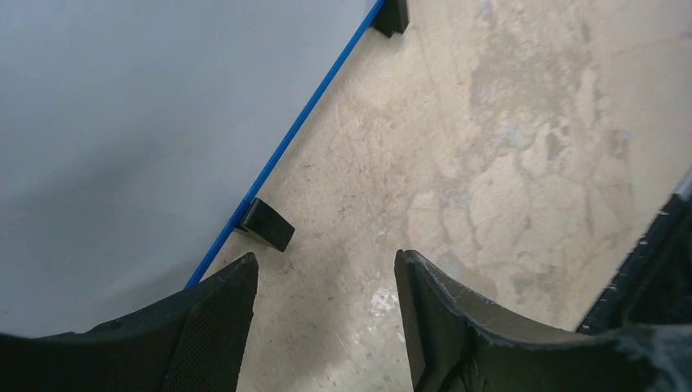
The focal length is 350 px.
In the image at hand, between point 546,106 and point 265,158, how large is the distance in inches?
8.27

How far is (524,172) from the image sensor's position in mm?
235

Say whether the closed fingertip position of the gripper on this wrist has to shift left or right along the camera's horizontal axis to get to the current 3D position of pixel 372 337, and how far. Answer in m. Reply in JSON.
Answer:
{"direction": "right", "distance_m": 0.019}

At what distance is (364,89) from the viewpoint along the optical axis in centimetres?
21.1

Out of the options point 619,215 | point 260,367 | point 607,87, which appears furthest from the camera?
point 607,87

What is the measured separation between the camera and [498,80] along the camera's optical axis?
0.801 ft

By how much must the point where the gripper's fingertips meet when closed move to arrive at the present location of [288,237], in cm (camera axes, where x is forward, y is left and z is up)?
(1.9, 2.2, 0.6)

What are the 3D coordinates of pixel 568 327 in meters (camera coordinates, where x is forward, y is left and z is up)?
(0.222, -0.139, -0.082)

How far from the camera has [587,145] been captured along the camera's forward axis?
0.844 ft

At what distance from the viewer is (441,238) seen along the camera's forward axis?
20.7 cm

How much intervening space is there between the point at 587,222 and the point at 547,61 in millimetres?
123

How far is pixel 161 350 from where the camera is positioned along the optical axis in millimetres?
63

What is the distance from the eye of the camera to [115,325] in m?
0.071

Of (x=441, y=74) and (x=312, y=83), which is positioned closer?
(x=312, y=83)

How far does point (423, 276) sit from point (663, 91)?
328 millimetres

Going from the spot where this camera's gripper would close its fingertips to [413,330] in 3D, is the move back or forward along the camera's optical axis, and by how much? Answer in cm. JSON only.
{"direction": "back", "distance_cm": 2.9}

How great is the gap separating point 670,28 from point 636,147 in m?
0.138

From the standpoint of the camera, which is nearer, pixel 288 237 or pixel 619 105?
pixel 288 237

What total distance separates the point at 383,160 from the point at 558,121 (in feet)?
0.475

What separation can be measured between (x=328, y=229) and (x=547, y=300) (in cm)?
14.9

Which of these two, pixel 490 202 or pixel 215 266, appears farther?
pixel 490 202

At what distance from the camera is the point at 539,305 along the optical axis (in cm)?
21.8

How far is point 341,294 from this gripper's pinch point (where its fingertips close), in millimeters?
44

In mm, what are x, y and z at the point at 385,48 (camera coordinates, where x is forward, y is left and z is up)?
(221, -22, 95)

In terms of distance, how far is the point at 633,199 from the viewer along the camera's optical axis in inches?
10.27

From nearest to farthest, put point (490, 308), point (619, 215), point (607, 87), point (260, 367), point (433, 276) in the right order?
1. point (490, 308)
2. point (433, 276)
3. point (260, 367)
4. point (619, 215)
5. point (607, 87)

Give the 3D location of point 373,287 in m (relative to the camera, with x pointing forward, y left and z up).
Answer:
(0.190, -0.012, -0.047)
